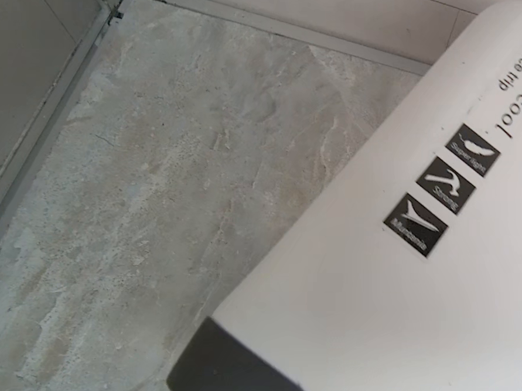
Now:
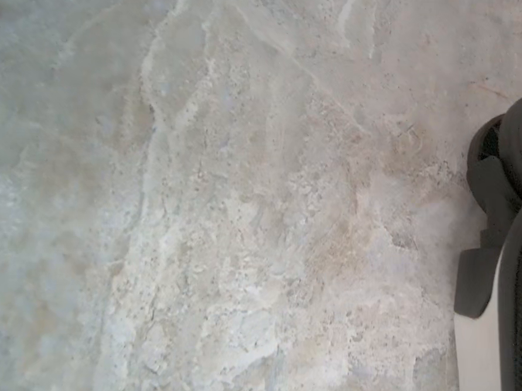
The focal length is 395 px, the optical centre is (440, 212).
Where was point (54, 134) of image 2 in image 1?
[286, 173]
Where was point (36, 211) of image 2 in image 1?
[279, 203]
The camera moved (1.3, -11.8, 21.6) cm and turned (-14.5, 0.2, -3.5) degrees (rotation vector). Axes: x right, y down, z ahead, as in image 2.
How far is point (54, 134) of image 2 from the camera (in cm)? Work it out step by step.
Same point in image 1: (286, 173)
Lens distortion: small
Without the rotation = (286, 173) rotated by (14.5, -0.2, 3.5) degrees = (281, 57)
Disparity in x = 281 − 54 = 227 px
Pixels from centre = 281 − 440 = -159 px
Depth = (focal length × move right − pixels from centre × move ahead) ÷ disparity = (395 × 1.3 − (-159) × 21.6) ÷ 227 = (513.5 − (-3434.4)) ÷ 227 = 3947.9 ÷ 227 = 17.4 cm
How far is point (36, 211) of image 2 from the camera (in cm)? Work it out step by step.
Same point in image 1: (279, 203)
Lens distortion: small
Without the rotation = (279, 203) rotated by (14.5, -0.2, 3.5) degrees = (275, 90)
Disparity in x = 275 − 36 = 239 px
Pixels from centre = 275 − 440 = -165 px
Depth = (focal length × move right − pixels from centre × move ahead) ÷ disparity = (395 × 1.3 − (-165) × 21.6) ÷ 239 = (513.5 − (-3564)) ÷ 239 = 4077.5 ÷ 239 = 17.1 cm
